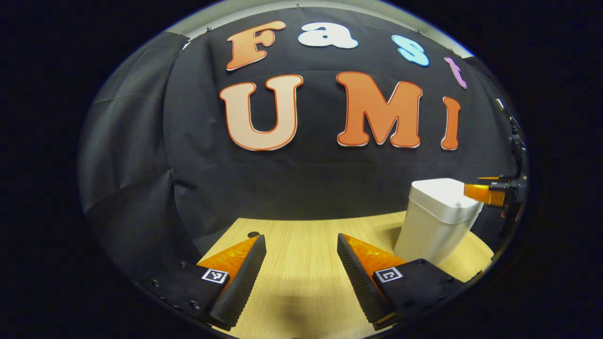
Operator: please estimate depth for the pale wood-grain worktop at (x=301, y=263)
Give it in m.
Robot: 0.385
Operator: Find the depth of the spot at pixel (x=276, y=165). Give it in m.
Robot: 0.548
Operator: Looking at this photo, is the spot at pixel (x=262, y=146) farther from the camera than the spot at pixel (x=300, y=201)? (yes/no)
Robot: no
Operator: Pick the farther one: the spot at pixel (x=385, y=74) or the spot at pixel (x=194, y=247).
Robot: spot at pixel (x=194, y=247)
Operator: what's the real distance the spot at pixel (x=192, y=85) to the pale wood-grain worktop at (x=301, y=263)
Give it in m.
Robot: 0.865
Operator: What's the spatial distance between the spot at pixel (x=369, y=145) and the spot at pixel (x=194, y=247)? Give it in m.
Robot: 0.916
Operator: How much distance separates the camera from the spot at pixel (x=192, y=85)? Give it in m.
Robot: 0.408
